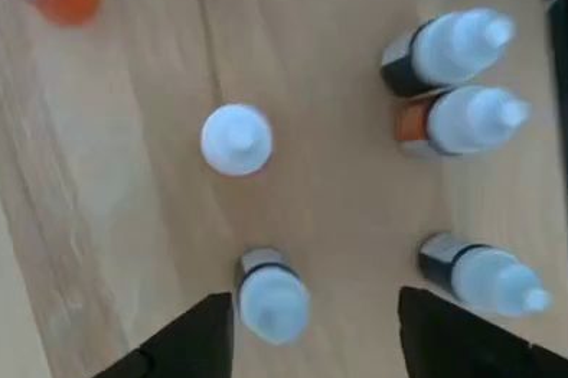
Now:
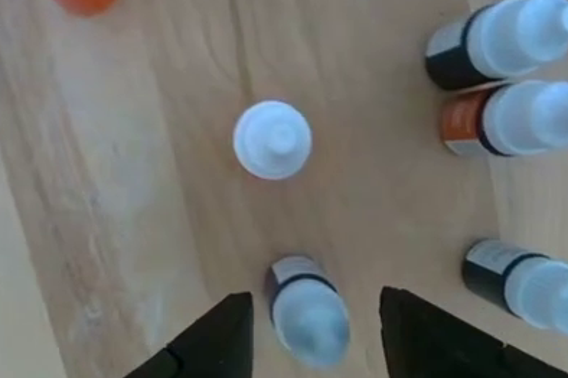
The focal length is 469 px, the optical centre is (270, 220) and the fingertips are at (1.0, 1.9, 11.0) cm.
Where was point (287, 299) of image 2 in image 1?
[252, 285]
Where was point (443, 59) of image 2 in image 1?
[394, 69]
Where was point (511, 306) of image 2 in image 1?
[456, 292]
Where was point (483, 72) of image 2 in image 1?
[428, 81]
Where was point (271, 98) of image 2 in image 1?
[235, 102]
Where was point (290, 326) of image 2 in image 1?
[254, 309]
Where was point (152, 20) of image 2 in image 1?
[128, 31]
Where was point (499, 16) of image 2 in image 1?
[438, 30]
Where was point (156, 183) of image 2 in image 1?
[132, 181]
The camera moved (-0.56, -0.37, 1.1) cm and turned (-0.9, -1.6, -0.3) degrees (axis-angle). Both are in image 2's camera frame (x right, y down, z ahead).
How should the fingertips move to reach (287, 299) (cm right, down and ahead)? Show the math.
Match in image 1: (252, 285)
Lens distortion: small
Corrected for the turn = (252, 285) rotated by (0.9, 1.6, 0.3) degrees = (265, 277)
Disparity in x = 265 - 287 = -22 px
Pixels from centre = 265 - 270 = -5 px
Depth = (focal length · move right - pixels from centre · move ahead) / disparity = (469 · (-0.56) - (-5) · 1.1) / (-22) = (-262.64 - (-5.5)) / (-22) = -257.14 / (-22) = 11.7 cm
Right of the camera = (x - centre x) · depth / focal length = (287 - 270) · 11.7 / 469 = 0.4 cm
Down from the camera = (y - centre y) · depth / focal length = (299 - 220) · 11.7 / 469 = 2.0 cm
Offset = (right, down, depth) - fingertips = (0.4, 2.0, 11.7) - (1.0, 1.9, 11.0) = (-0.6, 0.1, 0.7) cm
Between the fingers? maybe
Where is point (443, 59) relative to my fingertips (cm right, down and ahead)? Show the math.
Match in image 1: (394, 69)
Lens distortion: small
Corrected for the turn = (394, 69) rotated by (0.9, 1.6, 0.3) degrees = (410, 60)
Disparity in x = 410 - 443 = -33 px
Pixels from centre = 410 - 270 = 140 px
Depth = (focal length · move right - pixels from centre · move ahead) / disparity = (469 · (-0.56) - 140 · 1.1) / (-33) = (-262.64 - 154) / (-33) = -416.64 / (-33) = 12.6 cm
Right of the camera = (x - centre x) · depth / focal length = (443 - 270) · 12.6 / 469 = 4.6 cm
Down from the camera = (y - centre y) · depth / focal length = (59 - 220) · 12.6 / 469 = -4.3 cm
Offset = (right, down, depth) - fingertips = (4.6, -4.3, 12.6) - (1.0, 1.9, 11.0) = (3.6, -6.2, 1.6) cm
Between the fingers? no
